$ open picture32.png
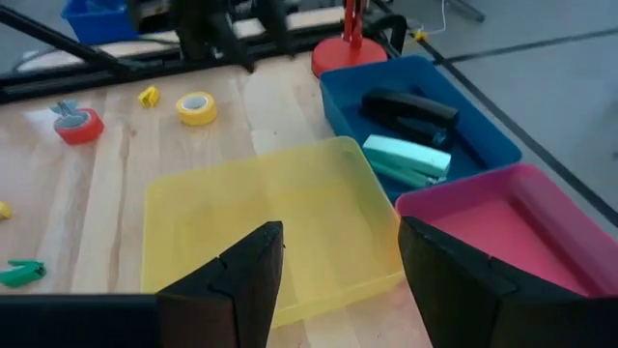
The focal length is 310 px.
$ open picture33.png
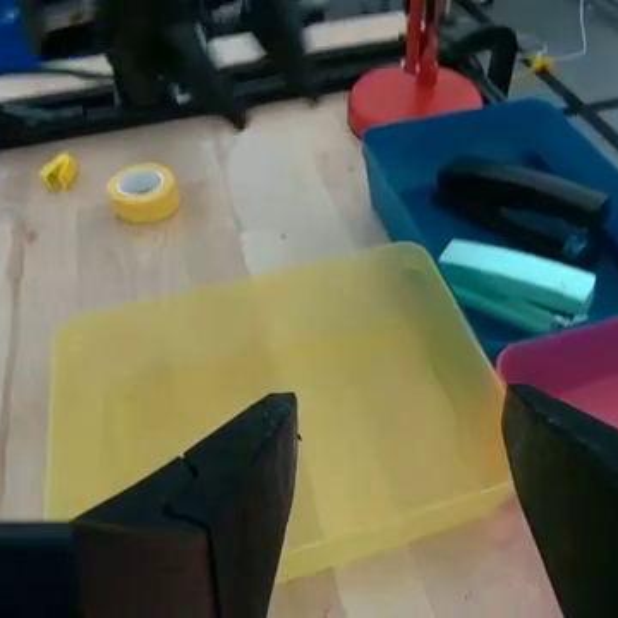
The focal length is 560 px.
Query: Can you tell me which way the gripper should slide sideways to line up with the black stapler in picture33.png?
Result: Right.
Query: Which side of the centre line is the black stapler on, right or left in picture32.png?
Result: Right.
